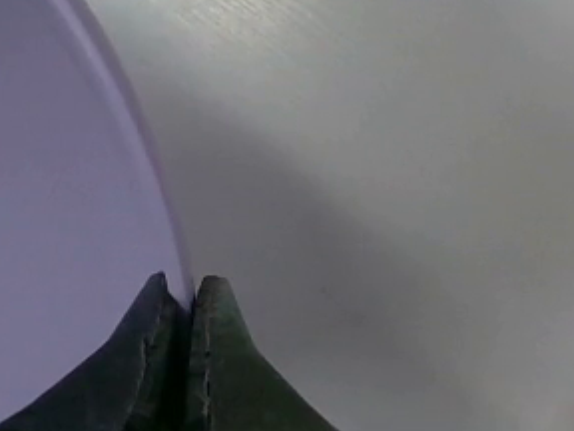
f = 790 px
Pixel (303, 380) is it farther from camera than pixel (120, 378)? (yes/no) yes
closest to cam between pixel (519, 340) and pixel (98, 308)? pixel (98, 308)
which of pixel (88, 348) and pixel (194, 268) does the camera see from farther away pixel (194, 268)
